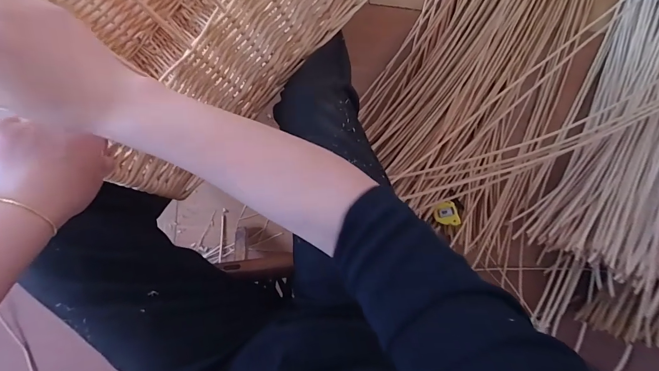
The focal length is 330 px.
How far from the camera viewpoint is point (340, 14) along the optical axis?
48.8cm

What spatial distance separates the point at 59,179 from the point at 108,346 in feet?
0.749

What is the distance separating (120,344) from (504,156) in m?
0.821

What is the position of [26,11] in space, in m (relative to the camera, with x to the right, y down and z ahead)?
(-0.190, -0.109, 0.209)

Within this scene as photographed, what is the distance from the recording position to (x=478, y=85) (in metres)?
0.707

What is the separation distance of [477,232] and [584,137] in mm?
333

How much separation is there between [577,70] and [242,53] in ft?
2.725

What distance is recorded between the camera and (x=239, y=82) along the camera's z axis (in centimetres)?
44.1

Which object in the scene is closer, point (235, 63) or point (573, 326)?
point (235, 63)

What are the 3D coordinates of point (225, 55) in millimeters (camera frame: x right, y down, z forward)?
(-126, -158, 404)

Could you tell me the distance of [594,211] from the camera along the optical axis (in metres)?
0.703

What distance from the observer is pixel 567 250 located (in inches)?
28.69

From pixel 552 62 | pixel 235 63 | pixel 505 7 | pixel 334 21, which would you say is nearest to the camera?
pixel 235 63

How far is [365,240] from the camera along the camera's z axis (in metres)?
0.239

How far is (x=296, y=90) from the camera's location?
43.2 centimetres

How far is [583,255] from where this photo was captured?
0.744 metres

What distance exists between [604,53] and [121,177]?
1054 millimetres

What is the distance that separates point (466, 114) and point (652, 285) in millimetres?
509

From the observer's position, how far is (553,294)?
81.8cm

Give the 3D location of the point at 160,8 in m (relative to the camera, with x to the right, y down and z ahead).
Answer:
(-0.295, -0.310, 0.582)

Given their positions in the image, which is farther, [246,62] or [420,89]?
[420,89]

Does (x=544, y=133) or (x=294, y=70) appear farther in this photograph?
(x=544, y=133)

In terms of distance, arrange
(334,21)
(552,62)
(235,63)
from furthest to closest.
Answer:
1. (552,62)
2. (334,21)
3. (235,63)
